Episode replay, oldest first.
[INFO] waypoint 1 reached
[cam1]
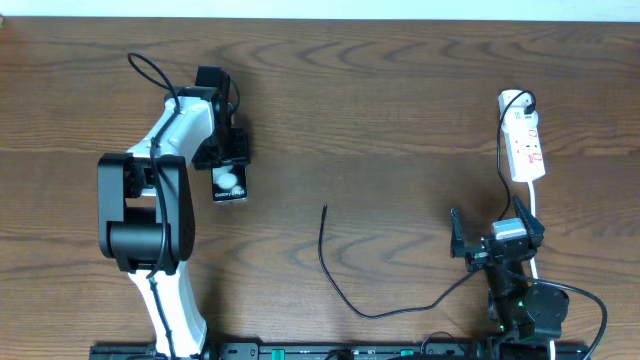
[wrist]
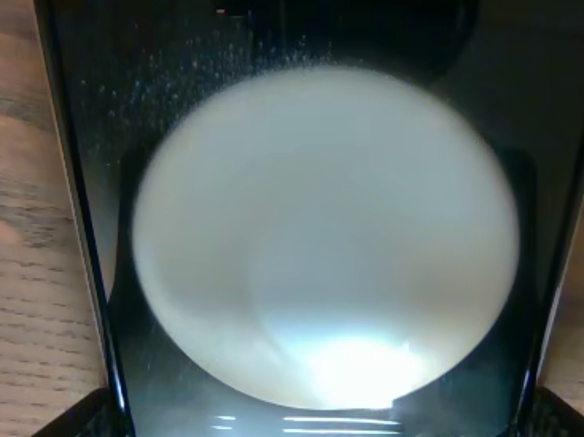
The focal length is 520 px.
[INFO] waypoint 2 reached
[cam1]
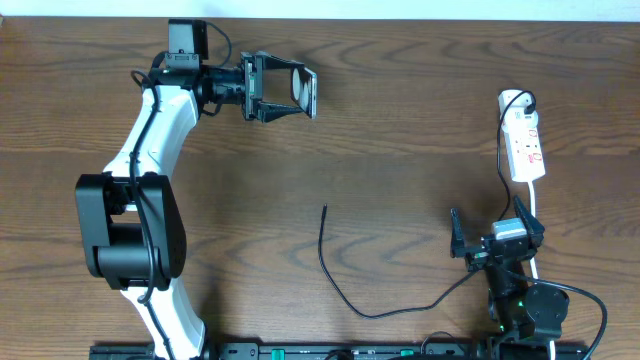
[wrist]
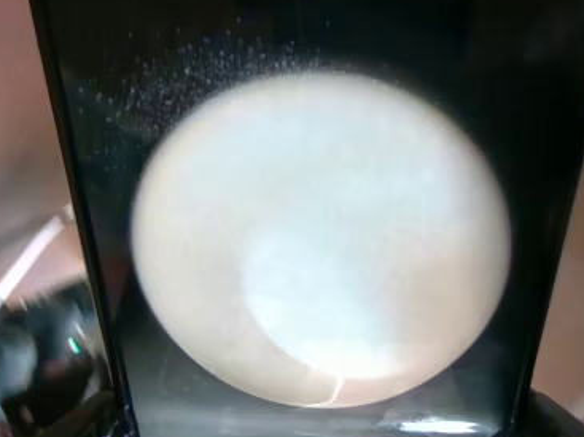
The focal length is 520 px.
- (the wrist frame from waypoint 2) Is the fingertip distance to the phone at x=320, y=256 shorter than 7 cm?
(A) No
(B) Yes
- B
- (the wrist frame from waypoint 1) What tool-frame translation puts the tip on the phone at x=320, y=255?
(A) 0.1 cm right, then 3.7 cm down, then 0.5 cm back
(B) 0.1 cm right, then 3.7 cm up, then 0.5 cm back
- B
